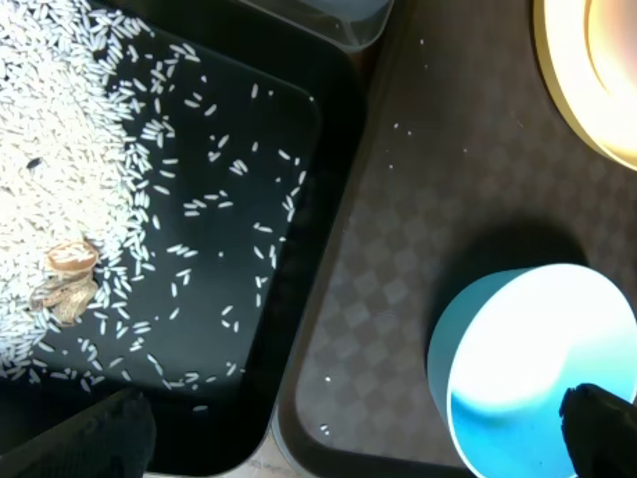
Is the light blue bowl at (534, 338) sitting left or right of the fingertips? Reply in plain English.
In this image, the light blue bowl sits on the gripper's right.
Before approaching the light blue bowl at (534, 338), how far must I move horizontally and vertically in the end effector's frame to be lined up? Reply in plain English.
To line the gripper up with the light blue bowl at (534, 338) in its own frame, it should move 0.110 m right and 0.095 m down.
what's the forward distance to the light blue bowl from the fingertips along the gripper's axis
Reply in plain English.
To be level with the light blue bowl, the gripper must still advance 0.151 m.
